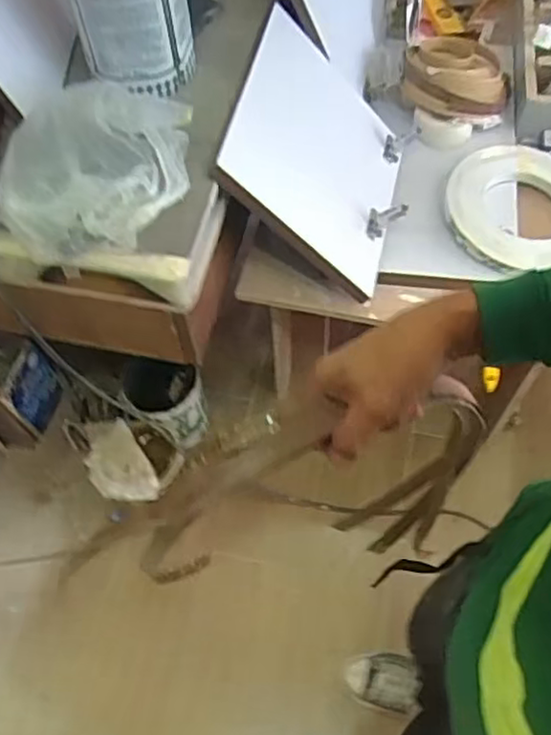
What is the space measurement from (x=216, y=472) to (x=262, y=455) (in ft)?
0.160

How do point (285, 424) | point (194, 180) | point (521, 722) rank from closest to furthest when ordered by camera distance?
point (521, 722) → point (285, 424) → point (194, 180)

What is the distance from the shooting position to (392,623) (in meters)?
1.364

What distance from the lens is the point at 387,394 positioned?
48.8 cm

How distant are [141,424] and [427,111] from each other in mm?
817

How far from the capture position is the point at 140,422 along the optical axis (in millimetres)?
1386

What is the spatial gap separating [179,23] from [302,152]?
30.3 centimetres

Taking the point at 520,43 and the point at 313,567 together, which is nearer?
the point at 520,43

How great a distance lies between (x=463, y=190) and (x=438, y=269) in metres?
0.152

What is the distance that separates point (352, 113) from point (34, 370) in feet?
2.848

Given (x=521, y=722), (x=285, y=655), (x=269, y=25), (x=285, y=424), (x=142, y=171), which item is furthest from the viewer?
(x=285, y=655)

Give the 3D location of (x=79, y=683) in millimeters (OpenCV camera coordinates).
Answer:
(-408, 659, 1350)

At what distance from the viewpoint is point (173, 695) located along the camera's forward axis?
4.431 ft

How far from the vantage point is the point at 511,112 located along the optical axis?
1.231 metres

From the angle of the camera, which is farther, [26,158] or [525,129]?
[525,129]

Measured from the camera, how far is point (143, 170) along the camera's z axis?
2.718 feet

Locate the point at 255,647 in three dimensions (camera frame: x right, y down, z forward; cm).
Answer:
(-4.2, 60.2, 139.3)

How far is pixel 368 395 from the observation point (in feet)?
1.603

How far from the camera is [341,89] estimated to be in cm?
114.6

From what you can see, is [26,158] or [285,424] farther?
[26,158]

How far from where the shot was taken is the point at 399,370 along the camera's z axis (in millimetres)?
488

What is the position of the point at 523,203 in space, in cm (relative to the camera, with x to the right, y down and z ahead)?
(43.0, -28.3, 116.1)

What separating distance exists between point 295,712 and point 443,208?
104.1 cm
